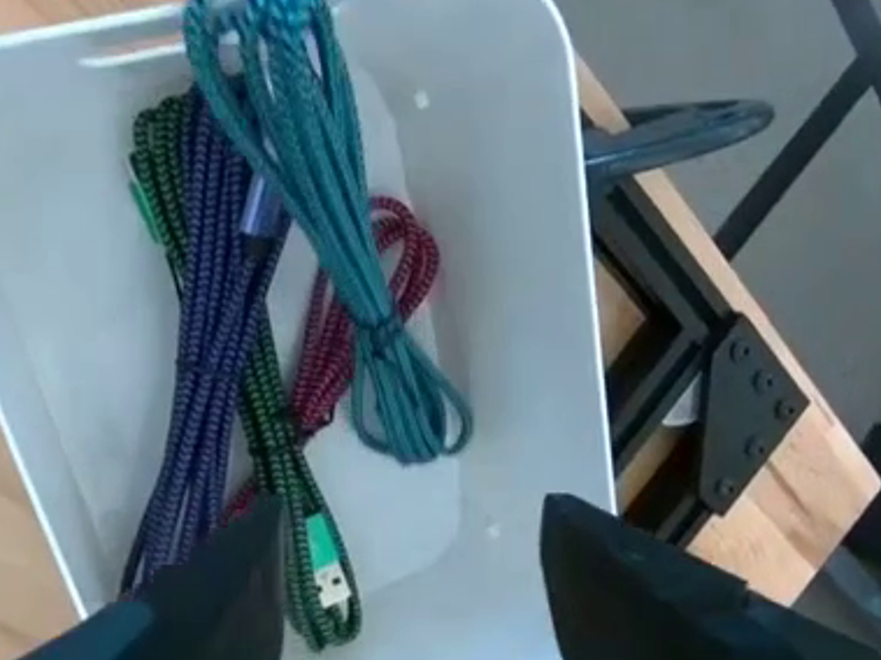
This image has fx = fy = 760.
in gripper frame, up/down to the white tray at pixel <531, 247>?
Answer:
2.1 cm up.
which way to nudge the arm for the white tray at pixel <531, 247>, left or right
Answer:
Right.
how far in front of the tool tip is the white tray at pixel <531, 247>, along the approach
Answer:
~10.6 cm.
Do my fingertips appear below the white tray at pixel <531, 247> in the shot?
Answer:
Yes.
